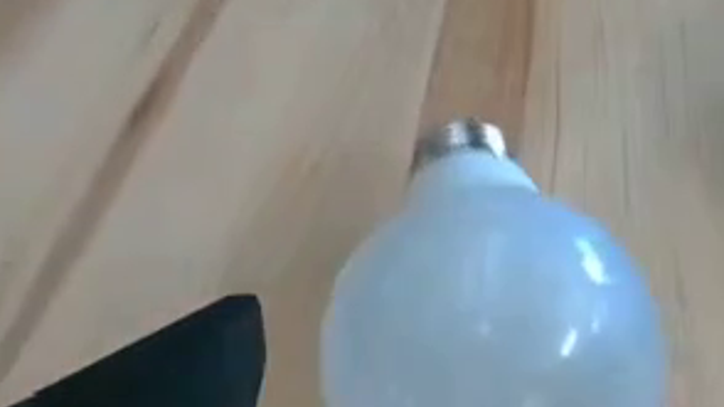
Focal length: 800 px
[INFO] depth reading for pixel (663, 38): 23.4cm.
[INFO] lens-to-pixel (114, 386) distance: 8.1cm.
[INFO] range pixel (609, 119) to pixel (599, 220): 3.7cm.
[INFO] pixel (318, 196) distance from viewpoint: 21.1cm.
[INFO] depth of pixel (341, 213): 20.5cm.
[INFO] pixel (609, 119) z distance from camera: 21.3cm.
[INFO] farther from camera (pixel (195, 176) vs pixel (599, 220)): Pixel (195, 176).
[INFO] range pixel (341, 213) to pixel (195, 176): 4.4cm.
